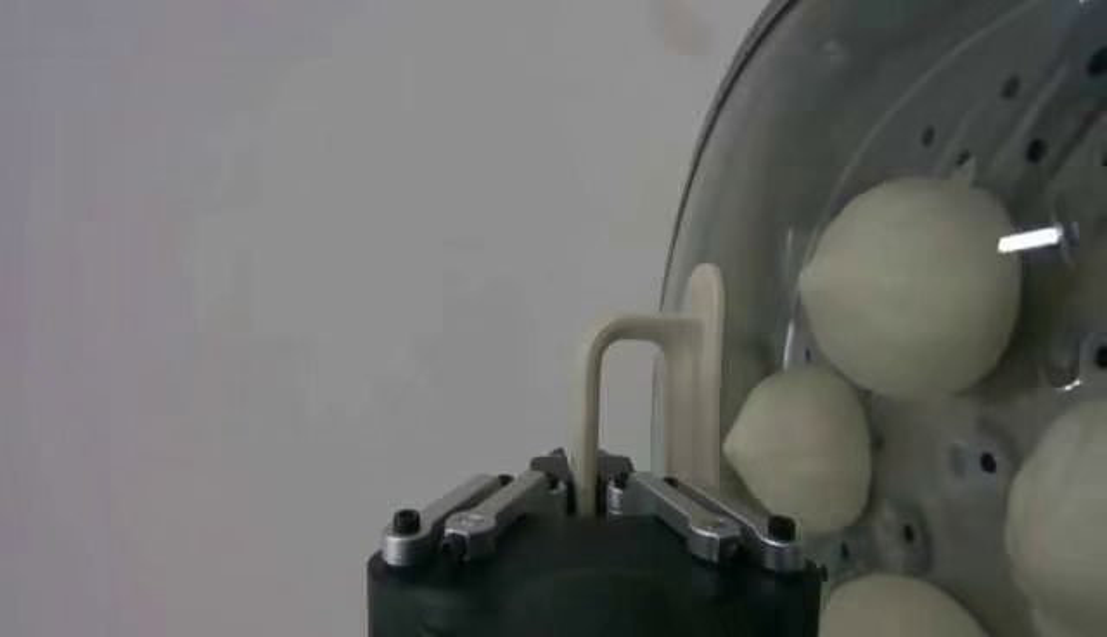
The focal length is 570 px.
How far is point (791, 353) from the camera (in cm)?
28.2
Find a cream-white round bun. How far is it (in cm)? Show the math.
Location: (908, 279)
Opposite edges: (909, 179), (909, 397)
Apparent span = 397 − 179 = 218 px
Real span ≈ 7.0 cm
Depth = focal length × real span ÷ apparent span = 570 × 7.0 ÷ 218 = 18.3 cm
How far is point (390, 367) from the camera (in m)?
0.495
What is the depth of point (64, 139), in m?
0.488
